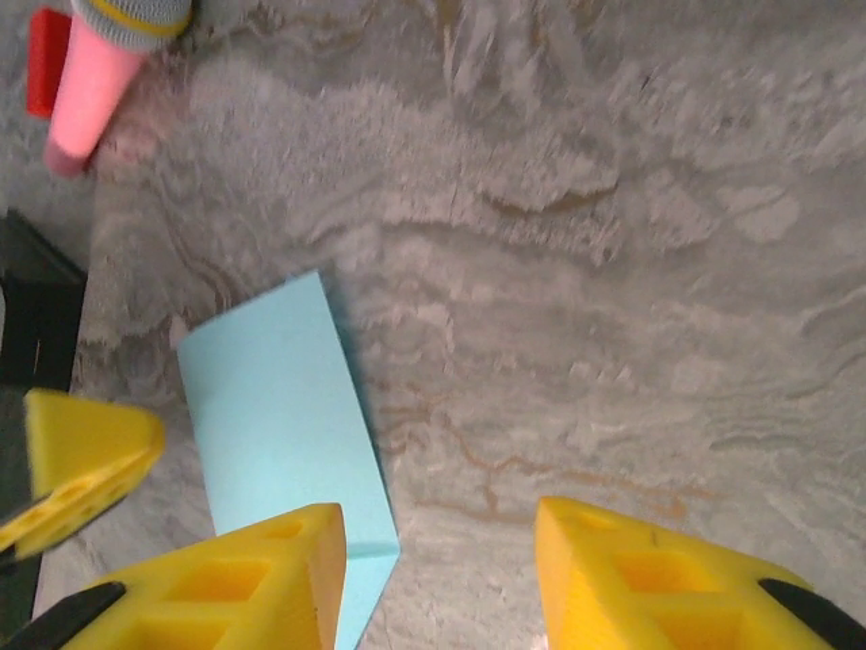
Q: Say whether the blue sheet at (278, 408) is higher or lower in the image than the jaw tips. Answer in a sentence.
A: The blue sheet at (278, 408) is higher in the image.
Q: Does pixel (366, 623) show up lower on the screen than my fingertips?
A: Yep.
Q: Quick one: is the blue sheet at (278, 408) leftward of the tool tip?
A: Yep
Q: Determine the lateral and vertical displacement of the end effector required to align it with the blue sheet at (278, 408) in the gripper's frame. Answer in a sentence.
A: To center the blue sheet at (278, 408) on the tool axis, the gripper moves 6.5 cm left and 5.1 cm down.
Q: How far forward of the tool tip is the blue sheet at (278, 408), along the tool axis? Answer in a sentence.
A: In the gripper's forward direction, the gap from the tips to the blue sheet at (278, 408) measures 11.3 cm.
